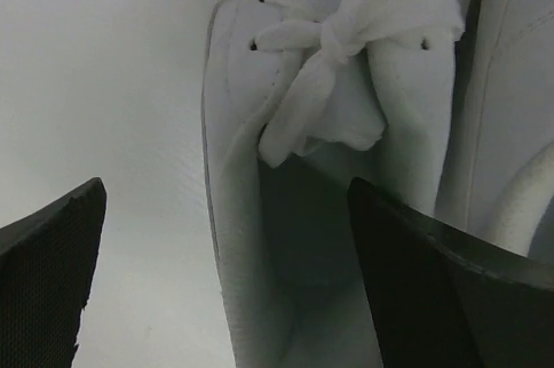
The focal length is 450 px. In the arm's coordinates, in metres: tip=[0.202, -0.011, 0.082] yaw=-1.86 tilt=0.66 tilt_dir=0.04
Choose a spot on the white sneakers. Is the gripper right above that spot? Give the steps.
White sneakers: pixel (347, 22)
Going straight down, the gripper lands at: (224, 186)
Offset right in the image ≈ 0.037 m
Offset up in the image ≈ 0.054 m
Image right, in the arm's axes = (cos(yaw), sin(yaw)) = (cos(-1.86), sin(-1.86)) = (-0.285, -0.958)
Image up, in the arm's axes = (-sin(yaw), cos(yaw)) = (0.958, -0.285)
Move = offset right · image right + offset up · image up = 0.037 · (-0.285, -0.958) + 0.054 · (0.958, -0.285) = (0.041, -0.051) m
Target = tip + move = (0.202, -0.011) + (0.041, -0.051) = (0.243, -0.062) m
Length of the move = √(0.041² + (-0.051)²) = 0.065 m
Lined up (within 0.02 m)? 0.065 ≥ 0.02, so no
